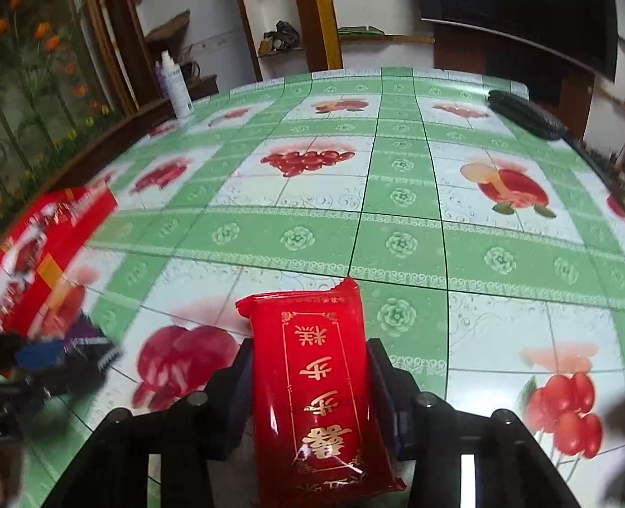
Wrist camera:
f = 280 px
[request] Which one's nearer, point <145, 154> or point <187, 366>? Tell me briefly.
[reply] Point <187, 366> is nearer.
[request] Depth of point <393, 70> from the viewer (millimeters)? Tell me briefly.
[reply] I'd estimate 426 millimetres.
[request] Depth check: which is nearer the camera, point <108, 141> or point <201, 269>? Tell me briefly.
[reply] Point <201, 269> sits closer.
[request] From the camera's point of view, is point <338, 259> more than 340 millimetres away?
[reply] No
